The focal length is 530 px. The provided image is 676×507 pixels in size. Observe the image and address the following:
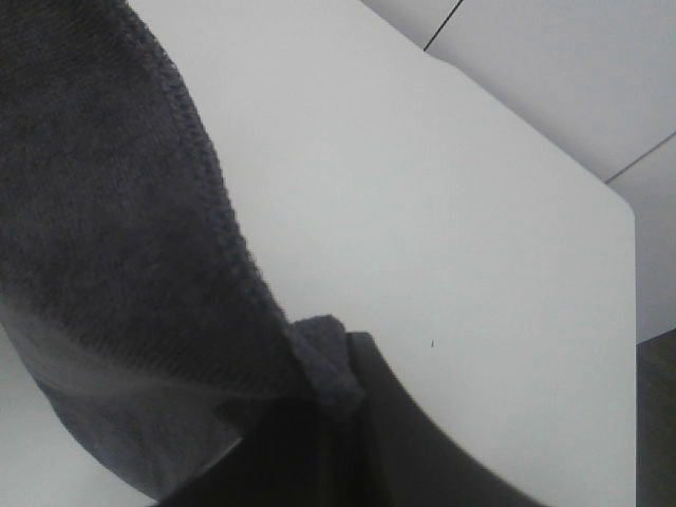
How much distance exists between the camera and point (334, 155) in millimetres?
644

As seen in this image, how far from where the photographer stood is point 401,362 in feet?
1.71

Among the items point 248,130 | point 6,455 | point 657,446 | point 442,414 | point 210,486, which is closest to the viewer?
point 210,486

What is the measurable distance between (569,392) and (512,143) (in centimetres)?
41.8

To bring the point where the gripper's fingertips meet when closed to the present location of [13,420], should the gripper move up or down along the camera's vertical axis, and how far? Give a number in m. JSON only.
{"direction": "down", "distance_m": 0.090}

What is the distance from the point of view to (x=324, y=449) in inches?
2.92

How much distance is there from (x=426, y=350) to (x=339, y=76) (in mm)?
404

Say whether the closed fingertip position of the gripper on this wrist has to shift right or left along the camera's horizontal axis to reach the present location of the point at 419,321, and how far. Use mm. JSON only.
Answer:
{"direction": "right", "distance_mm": 87}

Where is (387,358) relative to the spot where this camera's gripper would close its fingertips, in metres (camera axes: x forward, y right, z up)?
(0.394, 0.047, -0.089)

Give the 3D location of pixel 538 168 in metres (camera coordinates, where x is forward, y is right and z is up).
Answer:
(0.859, 0.323, 0.108)

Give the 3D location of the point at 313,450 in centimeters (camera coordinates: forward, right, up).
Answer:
(7.3, -0.3, -3.0)

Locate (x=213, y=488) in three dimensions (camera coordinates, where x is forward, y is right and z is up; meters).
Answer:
(0.063, -0.015, -0.030)

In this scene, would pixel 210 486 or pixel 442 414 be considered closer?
pixel 210 486

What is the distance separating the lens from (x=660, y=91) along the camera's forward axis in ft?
2.75

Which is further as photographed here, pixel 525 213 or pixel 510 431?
pixel 525 213

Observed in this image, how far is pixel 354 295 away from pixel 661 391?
1843mm

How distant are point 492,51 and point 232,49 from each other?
1.560 ft

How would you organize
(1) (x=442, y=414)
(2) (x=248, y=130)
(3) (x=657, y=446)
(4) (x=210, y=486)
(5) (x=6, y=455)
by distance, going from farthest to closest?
(3) (x=657, y=446) → (2) (x=248, y=130) → (1) (x=442, y=414) → (5) (x=6, y=455) → (4) (x=210, y=486)

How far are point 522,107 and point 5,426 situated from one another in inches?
35.03

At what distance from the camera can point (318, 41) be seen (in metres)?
0.76

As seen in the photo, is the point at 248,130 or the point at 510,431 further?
the point at 248,130

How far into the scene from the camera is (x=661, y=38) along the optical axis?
78.9 cm

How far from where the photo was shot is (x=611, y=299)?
75.0 centimetres

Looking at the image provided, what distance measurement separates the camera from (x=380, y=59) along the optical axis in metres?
0.82

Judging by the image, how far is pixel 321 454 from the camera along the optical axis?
72 mm

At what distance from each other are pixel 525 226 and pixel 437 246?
0.18 m

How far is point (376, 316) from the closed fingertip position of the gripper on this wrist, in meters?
0.42
